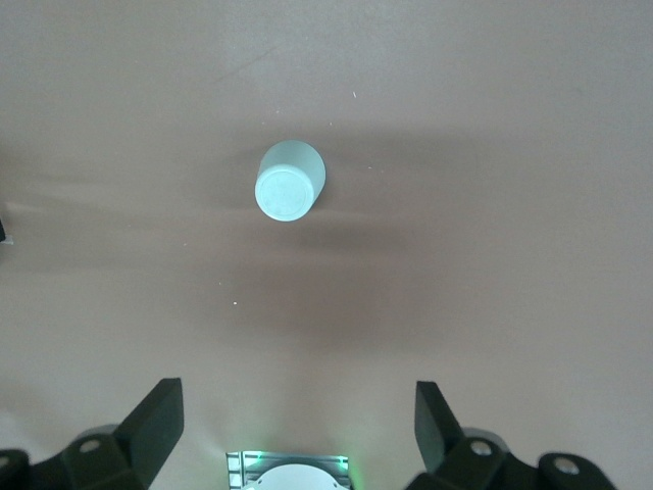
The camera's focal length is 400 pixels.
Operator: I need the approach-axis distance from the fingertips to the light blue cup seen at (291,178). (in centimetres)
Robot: Approx. 22 cm
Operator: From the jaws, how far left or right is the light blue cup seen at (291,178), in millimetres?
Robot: Left: 22 mm
